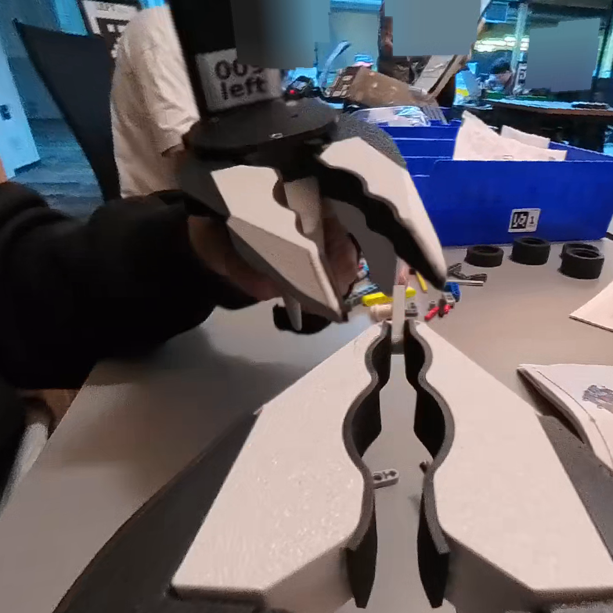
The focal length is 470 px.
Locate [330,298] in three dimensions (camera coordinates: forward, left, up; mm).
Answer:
(157, -9, 2)

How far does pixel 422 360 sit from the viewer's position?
0.363 ft

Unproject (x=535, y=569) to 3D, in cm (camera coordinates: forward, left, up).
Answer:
(5.6, -3.2, -3.7)

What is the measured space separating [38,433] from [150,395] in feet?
0.302

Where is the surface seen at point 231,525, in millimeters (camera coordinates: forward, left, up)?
(72, 11, -34)

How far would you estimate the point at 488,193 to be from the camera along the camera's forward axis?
55.5 cm

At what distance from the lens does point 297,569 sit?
63 millimetres

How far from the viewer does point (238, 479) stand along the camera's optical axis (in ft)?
0.264

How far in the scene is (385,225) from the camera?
0.189 meters

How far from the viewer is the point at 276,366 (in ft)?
1.120

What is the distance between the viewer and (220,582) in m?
0.063

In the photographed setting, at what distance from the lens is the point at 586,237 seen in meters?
0.600

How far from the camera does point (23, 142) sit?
16.299 feet
